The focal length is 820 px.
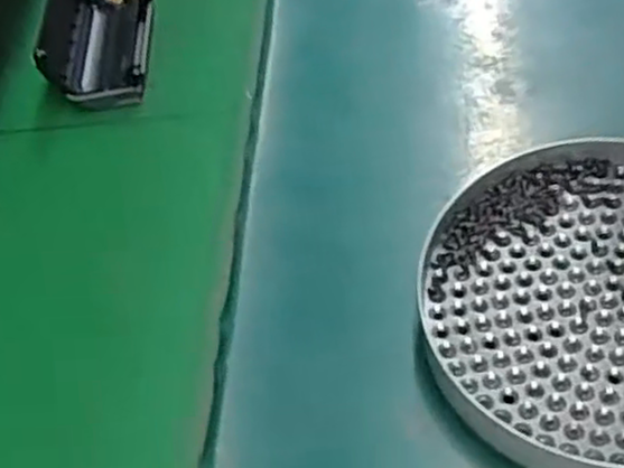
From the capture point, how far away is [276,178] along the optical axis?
31.1 cm

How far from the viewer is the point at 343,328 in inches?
10.86

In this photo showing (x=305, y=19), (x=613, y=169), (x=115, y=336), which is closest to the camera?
(x=613, y=169)

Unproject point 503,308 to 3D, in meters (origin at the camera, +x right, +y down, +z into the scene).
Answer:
(0.060, 0.024, 0.259)

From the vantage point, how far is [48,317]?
0.314 m

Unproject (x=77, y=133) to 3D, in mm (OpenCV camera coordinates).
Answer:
(-106, -45, 369)

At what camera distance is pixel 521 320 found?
0.256 meters

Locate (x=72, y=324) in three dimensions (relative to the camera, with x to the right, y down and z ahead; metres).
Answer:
(-0.093, 0.035, 0.314)

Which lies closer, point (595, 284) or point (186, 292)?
point (595, 284)

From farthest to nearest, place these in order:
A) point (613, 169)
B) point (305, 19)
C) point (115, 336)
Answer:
1. point (305, 19)
2. point (115, 336)
3. point (613, 169)

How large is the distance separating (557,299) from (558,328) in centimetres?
1.0

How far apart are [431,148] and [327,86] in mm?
56

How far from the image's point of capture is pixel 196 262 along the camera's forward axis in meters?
0.318

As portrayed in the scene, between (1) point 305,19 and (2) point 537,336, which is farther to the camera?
(1) point 305,19

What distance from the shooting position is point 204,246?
1.046 feet

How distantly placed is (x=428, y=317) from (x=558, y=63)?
131 millimetres

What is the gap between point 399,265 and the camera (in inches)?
11.29

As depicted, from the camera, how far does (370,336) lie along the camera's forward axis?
10.80 inches

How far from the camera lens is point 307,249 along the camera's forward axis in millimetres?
292

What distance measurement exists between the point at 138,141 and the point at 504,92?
0.505ft

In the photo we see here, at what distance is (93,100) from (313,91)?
0.334ft

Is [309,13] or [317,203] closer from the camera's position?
[317,203]

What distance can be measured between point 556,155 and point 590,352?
71 mm
